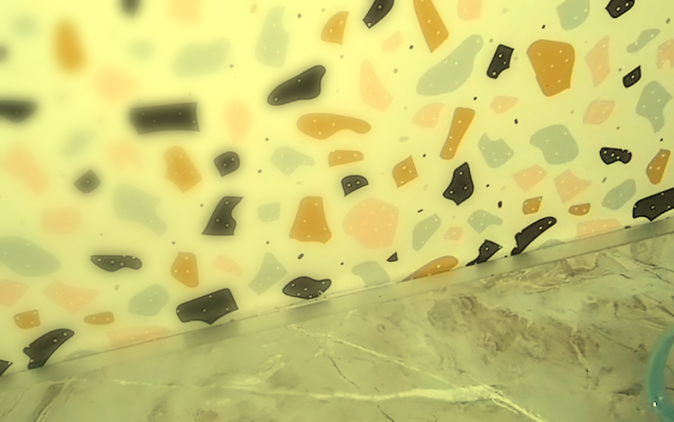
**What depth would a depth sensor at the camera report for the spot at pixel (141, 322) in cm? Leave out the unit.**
53.4

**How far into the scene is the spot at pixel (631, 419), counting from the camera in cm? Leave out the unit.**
47.3

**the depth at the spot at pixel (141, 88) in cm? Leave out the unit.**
41.7

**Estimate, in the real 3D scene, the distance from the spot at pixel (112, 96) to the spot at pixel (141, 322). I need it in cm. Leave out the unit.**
21.8

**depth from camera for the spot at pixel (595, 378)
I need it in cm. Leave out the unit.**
50.2

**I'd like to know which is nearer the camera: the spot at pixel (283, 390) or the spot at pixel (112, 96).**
spot at pixel (112, 96)

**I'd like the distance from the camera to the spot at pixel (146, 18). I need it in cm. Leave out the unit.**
39.1

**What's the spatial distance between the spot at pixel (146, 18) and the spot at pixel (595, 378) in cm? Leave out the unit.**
44.4

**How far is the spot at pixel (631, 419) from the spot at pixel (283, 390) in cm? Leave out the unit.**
27.1

